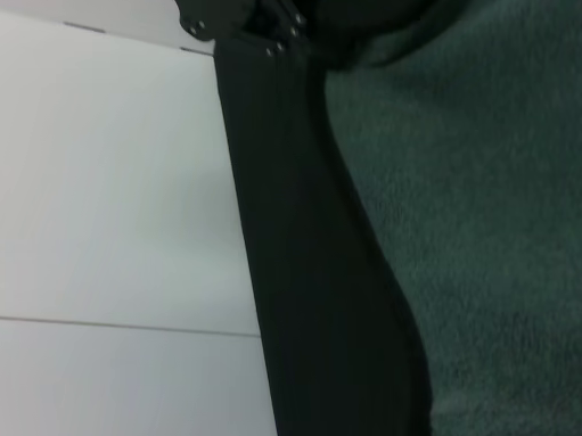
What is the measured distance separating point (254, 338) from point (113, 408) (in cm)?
10.7

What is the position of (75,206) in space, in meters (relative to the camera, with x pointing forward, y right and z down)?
(0.499, -0.156, -0.008)

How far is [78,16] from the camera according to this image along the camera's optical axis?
63.6 cm

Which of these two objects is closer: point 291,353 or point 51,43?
point 291,353

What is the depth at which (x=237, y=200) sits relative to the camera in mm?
548

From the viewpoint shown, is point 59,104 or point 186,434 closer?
point 186,434

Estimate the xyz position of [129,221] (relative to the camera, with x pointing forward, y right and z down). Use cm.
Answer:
(50.5, -11.9, 0.3)

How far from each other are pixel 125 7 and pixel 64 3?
5.5 centimetres

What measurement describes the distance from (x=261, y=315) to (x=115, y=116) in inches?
8.63

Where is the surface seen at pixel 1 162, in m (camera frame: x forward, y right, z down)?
(0.507, -0.213, -0.041)

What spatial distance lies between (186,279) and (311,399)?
137mm

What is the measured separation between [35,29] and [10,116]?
0.391ft

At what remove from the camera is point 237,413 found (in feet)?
1.416

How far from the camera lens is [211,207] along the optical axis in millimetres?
537

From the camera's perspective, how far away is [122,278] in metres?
0.471

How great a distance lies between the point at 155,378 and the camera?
0.430m

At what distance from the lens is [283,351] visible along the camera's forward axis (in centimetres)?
43.7

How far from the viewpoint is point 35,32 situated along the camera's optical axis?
0.615m

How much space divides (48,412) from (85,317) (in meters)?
0.068

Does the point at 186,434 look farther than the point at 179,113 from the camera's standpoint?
No

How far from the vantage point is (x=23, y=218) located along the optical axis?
1.573 ft
